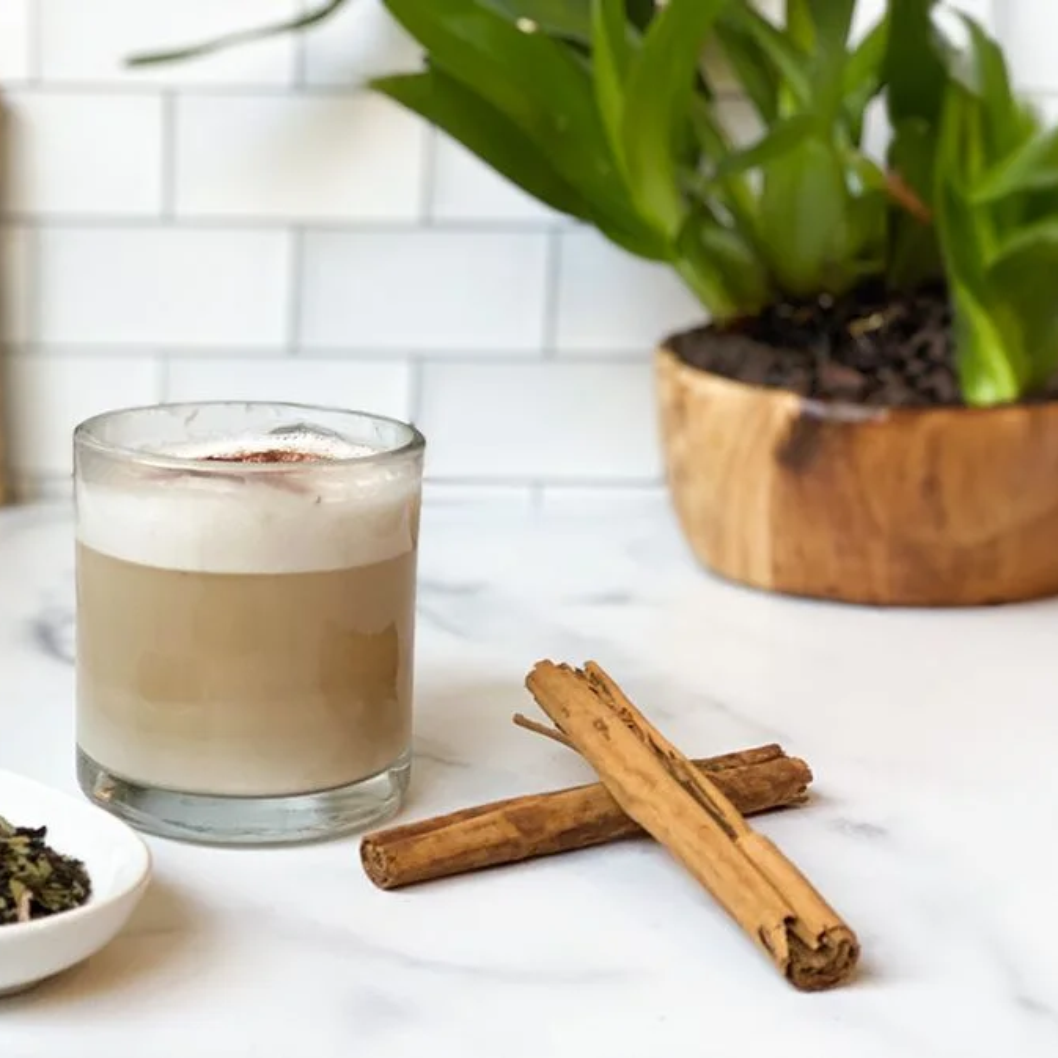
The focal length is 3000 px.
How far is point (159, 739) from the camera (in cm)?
73.9
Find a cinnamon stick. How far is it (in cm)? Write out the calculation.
Position in the image: (560, 822)
Endpoints: (363, 865), (807, 769)
Size in pixels = √((807 - 363)² + (865 - 769)²) = 454 px
True size ≈ 11.0 cm
Depth = focal length × true size / size in pixels = 3000 × 11.0 / 454 = 72.7 cm
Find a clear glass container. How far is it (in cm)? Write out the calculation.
Position in the image: (246, 618)
Endpoints: (246, 406), (249, 840)
Size in pixels = √((249 - 246)² + (840 - 406)²) = 434 px
True size ≈ 10.6 cm
Depth = focal length × true size / size in pixels = 3000 × 10.6 / 434 = 73.3 cm
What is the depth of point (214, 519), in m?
0.718
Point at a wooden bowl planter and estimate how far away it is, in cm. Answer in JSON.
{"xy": [900, 486], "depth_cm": 93.4}
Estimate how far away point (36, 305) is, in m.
1.081
